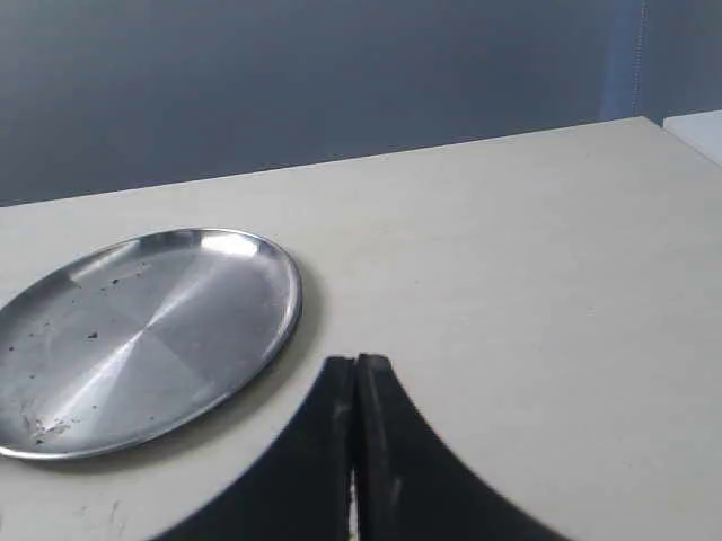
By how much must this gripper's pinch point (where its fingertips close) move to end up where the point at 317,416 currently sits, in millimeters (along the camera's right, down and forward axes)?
(-6, -5, -31)

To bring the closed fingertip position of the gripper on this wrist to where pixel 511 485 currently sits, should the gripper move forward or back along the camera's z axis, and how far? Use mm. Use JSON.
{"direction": "forward", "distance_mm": 176}

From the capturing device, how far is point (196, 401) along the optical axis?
0.37 meters

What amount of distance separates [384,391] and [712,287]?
0.40 meters

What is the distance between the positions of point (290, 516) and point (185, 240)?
50.3 centimetres

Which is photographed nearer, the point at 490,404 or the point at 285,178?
the point at 490,404

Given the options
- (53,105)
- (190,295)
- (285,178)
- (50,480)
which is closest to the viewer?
(50,480)

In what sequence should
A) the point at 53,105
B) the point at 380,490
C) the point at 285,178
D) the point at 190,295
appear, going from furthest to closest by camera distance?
the point at 53,105 → the point at 285,178 → the point at 190,295 → the point at 380,490

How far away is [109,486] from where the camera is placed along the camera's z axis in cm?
32.8

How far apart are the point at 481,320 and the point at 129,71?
724 mm

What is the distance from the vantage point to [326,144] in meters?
0.97

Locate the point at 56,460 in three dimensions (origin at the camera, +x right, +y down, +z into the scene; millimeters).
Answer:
(-187, 133, 347)

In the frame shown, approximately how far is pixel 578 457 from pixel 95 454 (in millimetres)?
279

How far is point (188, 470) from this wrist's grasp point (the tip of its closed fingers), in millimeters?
254

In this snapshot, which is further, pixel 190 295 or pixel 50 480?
pixel 190 295

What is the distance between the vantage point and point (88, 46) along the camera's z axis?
33.46 inches

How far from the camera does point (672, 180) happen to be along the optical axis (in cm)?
53.7

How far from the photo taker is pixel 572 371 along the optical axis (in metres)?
0.36

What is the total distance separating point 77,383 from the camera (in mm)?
402

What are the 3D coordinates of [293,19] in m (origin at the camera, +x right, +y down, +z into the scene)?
(-0.100, -0.343, 0.850)

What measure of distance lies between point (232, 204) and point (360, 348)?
28.8 centimetres

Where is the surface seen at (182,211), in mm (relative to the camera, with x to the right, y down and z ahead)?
(-198, -38, 622)

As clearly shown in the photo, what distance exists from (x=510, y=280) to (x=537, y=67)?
0.59 metres

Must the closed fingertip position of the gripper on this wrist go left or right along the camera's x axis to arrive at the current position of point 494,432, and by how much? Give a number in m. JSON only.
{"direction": "right", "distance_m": 0.079}

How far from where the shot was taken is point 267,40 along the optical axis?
2.836 ft

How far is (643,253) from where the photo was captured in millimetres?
449
